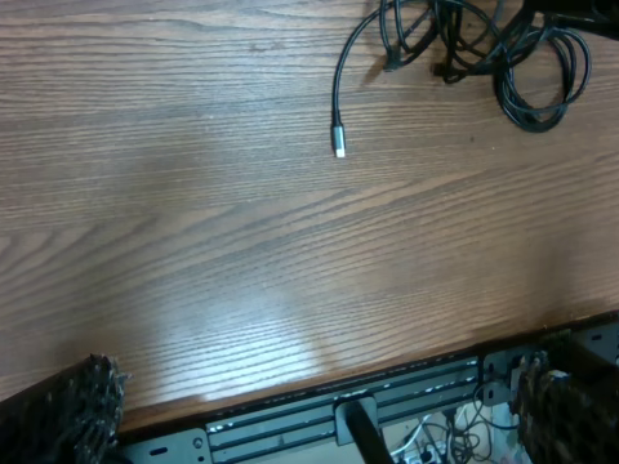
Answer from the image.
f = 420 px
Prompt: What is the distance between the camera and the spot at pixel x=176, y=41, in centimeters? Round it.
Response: Somewhere near 35 centimeters.

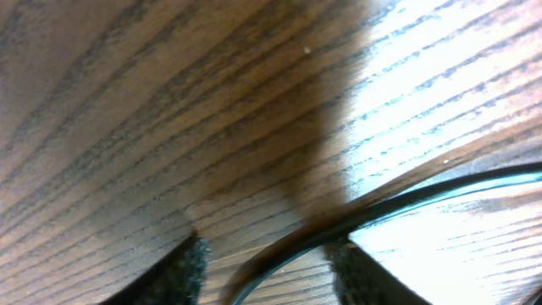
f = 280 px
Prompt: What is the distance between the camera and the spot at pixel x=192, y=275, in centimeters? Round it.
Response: Somewhere near 8 centimeters.

